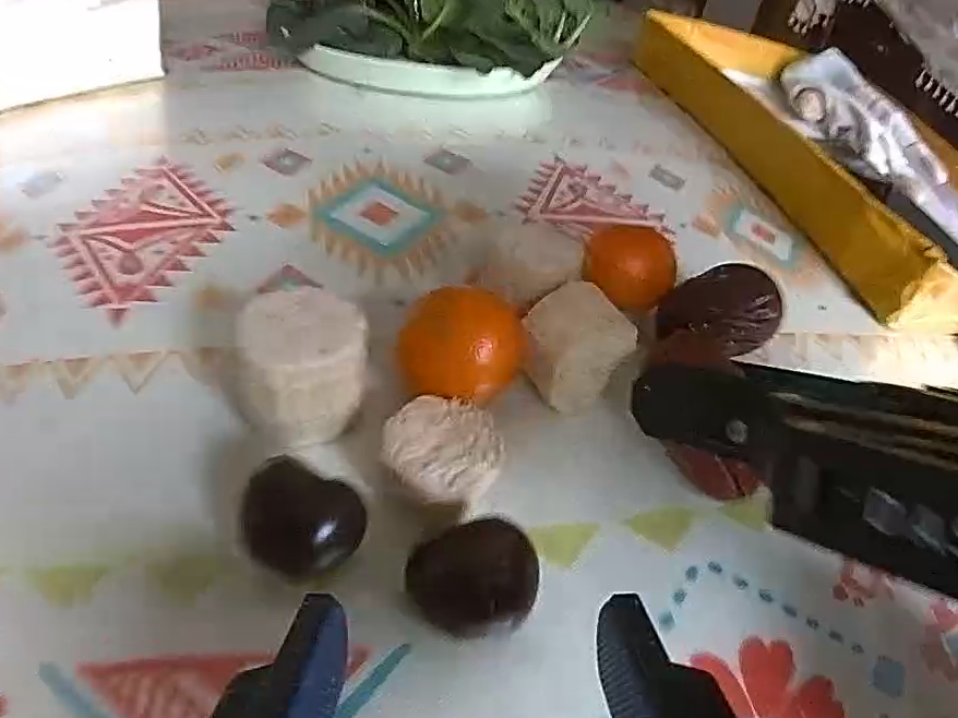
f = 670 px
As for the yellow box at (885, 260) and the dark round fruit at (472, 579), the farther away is the yellow box.
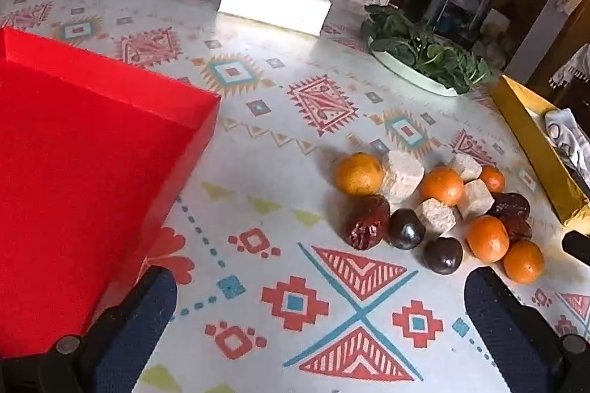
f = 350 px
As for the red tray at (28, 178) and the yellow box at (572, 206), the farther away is the yellow box.
